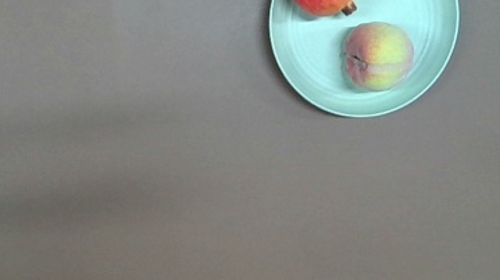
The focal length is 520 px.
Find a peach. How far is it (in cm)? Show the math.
Position in the image: (378, 47)
Edges: (345, 56), (413, 56)
Apparent span = 413 - 345 = 68 px
Real span: about 7.2 cm
Depth = focal length * real span / apparent span = 520 * 7.2 / 68 = 55.1 cm
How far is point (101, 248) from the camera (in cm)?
65.2
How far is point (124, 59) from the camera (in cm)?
61.9
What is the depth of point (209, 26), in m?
0.62
